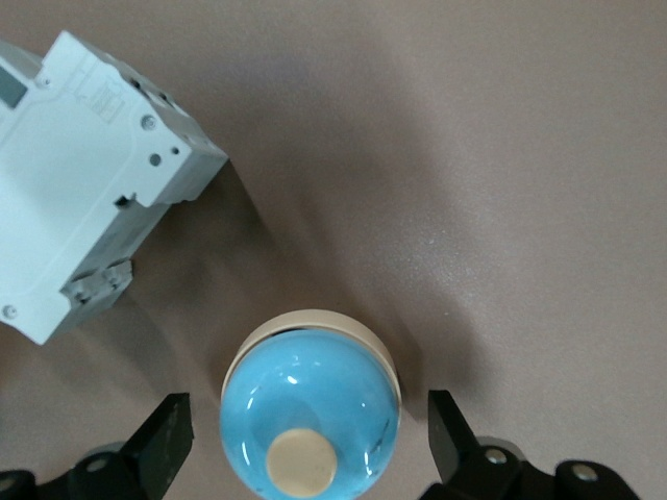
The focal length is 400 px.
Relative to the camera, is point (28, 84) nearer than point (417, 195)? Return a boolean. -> True
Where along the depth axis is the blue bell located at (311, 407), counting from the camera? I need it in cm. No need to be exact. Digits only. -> 12
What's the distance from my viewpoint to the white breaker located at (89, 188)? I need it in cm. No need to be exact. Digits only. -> 11
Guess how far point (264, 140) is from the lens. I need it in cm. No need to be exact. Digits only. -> 14
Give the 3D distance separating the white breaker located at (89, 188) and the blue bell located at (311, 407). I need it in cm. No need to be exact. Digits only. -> 9
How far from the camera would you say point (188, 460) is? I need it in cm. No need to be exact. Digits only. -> 16
